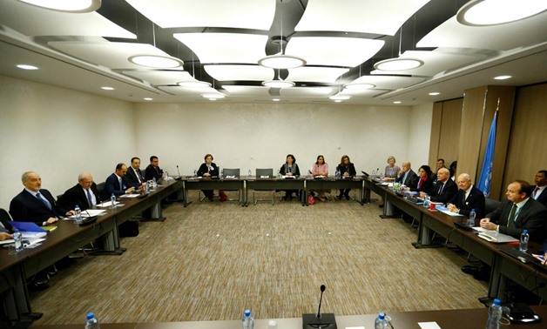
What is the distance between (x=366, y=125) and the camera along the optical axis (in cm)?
955

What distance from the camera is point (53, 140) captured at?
18.8ft

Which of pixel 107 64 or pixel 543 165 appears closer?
pixel 107 64

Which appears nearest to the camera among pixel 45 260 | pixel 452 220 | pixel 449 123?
pixel 45 260

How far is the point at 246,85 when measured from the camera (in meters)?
5.98

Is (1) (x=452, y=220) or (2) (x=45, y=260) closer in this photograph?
(2) (x=45, y=260)

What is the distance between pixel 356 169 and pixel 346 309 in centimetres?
740

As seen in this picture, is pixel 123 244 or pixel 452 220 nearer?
pixel 452 220

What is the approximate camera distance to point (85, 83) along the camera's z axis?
536 centimetres

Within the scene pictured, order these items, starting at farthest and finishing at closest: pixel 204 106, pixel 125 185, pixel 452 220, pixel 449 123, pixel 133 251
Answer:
1. pixel 204 106
2. pixel 449 123
3. pixel 125 185
4. pixel 133 251
5. pixel 452 220

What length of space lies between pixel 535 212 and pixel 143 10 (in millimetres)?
4894

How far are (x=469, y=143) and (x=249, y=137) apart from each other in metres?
6.50

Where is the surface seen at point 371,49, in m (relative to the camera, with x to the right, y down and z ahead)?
(1.44, -1.70, 3.73)

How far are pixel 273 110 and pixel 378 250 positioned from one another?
20.8 feet

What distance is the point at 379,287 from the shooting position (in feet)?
10.9

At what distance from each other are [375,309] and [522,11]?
3.01m

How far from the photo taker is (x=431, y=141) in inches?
324

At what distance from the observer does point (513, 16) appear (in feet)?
5.98

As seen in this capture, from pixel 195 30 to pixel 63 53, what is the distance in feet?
6.29

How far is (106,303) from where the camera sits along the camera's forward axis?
303cm

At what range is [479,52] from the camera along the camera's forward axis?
335cm

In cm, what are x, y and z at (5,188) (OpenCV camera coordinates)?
(-496, 44, 471)

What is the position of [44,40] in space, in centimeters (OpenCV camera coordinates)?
(-268, -146, 298)
